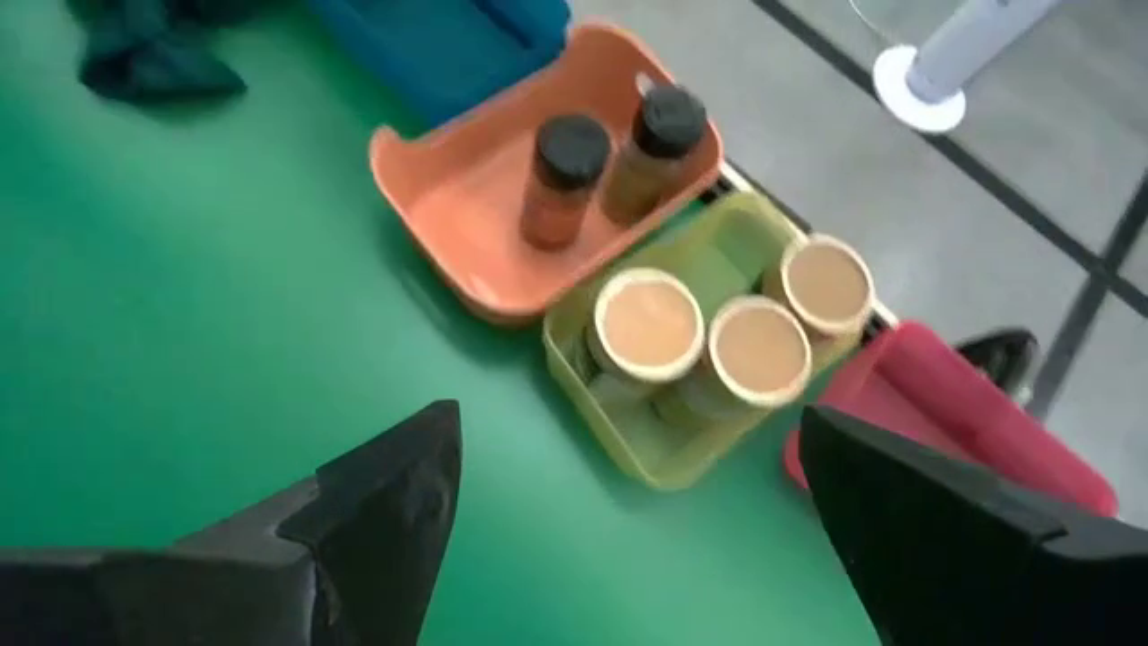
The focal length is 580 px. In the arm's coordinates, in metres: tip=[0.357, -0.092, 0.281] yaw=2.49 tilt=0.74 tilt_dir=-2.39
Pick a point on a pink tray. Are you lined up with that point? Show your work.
Pink tray: pixel (969, 422)
Spot straight below the gripper: (531, 509)
Error right in the picture ≈ 0.316 m
Error up in the picture ≈ 0.062 m
Picture right, in the arm's axes = (cos(yaw), sin(yaw)) = (cos(2.49), sin(2.49)) = (-0.795, 0.606)
Picture up, in the arm's axes = (-sin(yaw), cos(yaw)) = (-0.606, -0.795)
Move = error right × picture right + error up × picture up = 0.316 × (-0.795, 0.606) + 0.062 × (-0.606, -0.795) = (-0.289, 0.142) m
New position = tip + move = (0.357, -0.092) + (-0.289, 0.142) = (0.068, 0.050) m
Distance to move = √((-0.289)² + 0.142²) = 0.322 m
Lined up (within 0.02 m)? 0.322 ≥ 0.02, so no
